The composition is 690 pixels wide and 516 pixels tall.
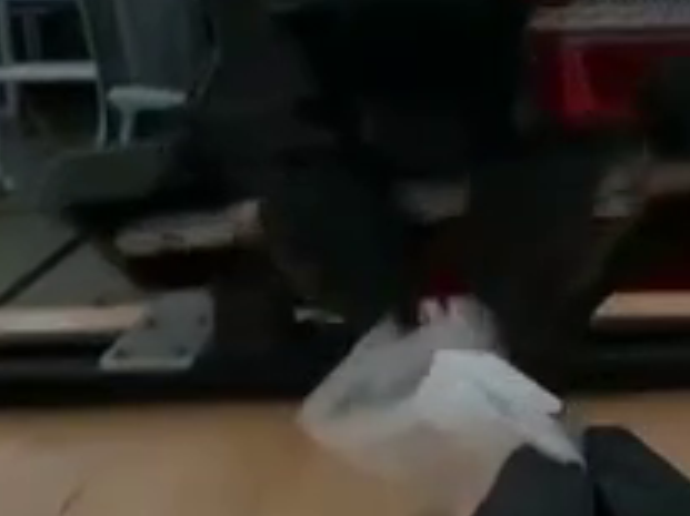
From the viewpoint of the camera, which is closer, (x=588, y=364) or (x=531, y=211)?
(x=531, y=211)

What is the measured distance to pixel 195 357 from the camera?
591 millimetres

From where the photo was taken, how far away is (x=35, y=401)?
1.967ft

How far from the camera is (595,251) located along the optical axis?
258 mm

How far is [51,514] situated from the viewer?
477 mm

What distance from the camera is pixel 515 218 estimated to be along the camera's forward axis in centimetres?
25.4

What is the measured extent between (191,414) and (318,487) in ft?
0.38

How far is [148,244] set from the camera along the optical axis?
10.86 inches

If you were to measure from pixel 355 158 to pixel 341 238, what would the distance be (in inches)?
0.75

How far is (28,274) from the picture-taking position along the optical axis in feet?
11.58

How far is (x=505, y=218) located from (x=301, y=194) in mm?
48

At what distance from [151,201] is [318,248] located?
45mm

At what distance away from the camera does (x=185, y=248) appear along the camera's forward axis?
28.2 cm

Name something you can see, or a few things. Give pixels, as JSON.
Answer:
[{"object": "clear bag", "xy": [441, 397]}]

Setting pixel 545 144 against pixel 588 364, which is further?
pixel 588 364

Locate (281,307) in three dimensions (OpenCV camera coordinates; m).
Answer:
(-0.032, 0.028, 0.597)

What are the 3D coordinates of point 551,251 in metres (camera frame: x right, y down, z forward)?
(0.050, -0.002, 0.255)
